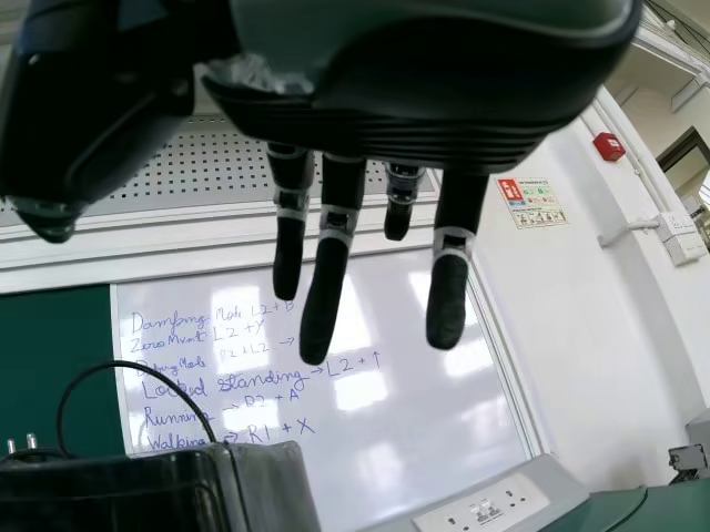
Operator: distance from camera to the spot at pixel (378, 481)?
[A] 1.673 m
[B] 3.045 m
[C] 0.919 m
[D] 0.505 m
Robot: [D]
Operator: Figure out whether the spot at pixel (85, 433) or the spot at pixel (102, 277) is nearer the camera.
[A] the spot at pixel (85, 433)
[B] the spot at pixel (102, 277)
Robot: [A]
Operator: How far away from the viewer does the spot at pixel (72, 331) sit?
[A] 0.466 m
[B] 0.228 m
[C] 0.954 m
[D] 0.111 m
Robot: [A]
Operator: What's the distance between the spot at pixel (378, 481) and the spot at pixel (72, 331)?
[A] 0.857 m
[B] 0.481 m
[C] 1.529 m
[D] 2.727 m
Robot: [B]
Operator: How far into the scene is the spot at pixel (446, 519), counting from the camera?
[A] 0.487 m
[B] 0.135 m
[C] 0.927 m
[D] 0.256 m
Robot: [A]
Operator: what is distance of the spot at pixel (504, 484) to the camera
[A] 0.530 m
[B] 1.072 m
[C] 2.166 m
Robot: [A]
